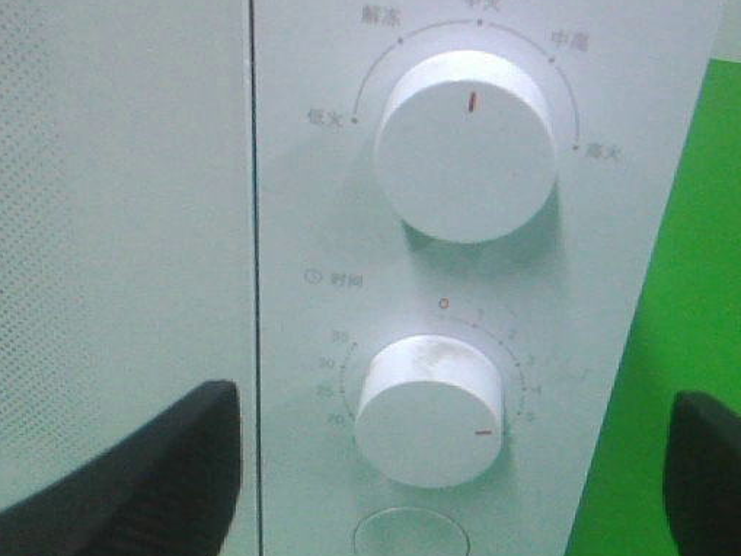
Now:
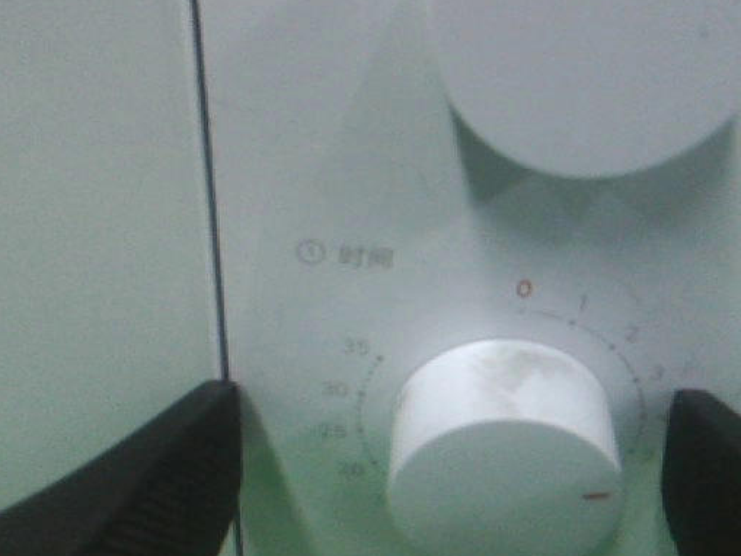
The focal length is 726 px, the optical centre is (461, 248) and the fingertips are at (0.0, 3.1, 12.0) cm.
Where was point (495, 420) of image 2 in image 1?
[418, 381]
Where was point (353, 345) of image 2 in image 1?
[338, 335]
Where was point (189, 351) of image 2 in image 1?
[235, 336]
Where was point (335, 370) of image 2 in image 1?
[327, 351]
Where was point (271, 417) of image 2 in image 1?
[285, 380]
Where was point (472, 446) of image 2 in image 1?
[405, 398]
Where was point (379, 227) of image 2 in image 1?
[355, 263]
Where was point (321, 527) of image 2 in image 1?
[314, 460]
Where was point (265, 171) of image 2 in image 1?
[289, 228]
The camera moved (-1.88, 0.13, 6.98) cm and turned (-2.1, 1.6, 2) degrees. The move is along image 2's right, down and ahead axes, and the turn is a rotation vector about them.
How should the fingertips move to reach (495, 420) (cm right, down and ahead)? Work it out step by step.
Same point in image 1: (418, 381)
Lens distortion: small
Corrected for the turn = (418, 381) rotated by (2.1, -1.6, -2) degrees = (402, 356)
Parallax in x = 402 − 495 = -93 px
Pixels from centre = 402 − 461 = -59 px
Depth = (focal length × move right − pixels from centre × move ahead) / parallax = (726 × (-1.88) − (-59) × 6.98) / (-93) = (-1364.88 − (-411.82)) / (-93) = -953.06 / (-93) = 10.2 cm
Right of the camera = (x − centre x) × depth / focal length = (495 − 461) × 10.2 / 726 = 0.5 cm
Down from the camera = (y − centre y) × depth / focal length = (420 − 248) × 10.2 / 726 = 2.4 cm
Offset = (right, down, depth) − fingertips = (0.5, 2.4, 10.2) − (0.0, 3.1, 12.0) = (0.5, -0.7, -1.8) cm
Between the fingers? maybe
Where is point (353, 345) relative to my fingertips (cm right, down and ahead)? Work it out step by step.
Same point in image 1: (338, 335)
Lens distortion: small
Corrected for the turn = (338, 335) rotated by (2.1, -1.6, -2) degrees = (320, 313)
Parallax in x = 320 − 353 = -33 px
Pixels from centre = 320 − 461 = -141 px
Depth = (focal length × move right − pixels from centre × move ahead) / parallax = (726 × (-1.88) − (-141) × 6.98) / (-33) = (-1364.88 − (-984.18)) / (-33) = -380.7 / (-33) = 11.5 cm
Right of the camera = (x − centre x) × depth / focal length = (353 − 461) × 11.5 / 726 = -1.7 cm
Down from the camera = (y − centre y) × depth / focal length = (345 − 248) × 11.5 / 726 = 1.5 cm
Offset = (right, down, depth) − fingertips = (-1.7, 1.5, 11.5) − (0.0, 3.1, 12.0) = (-1.7, -1.6, -0.5) cm
Between the fingers? maybe
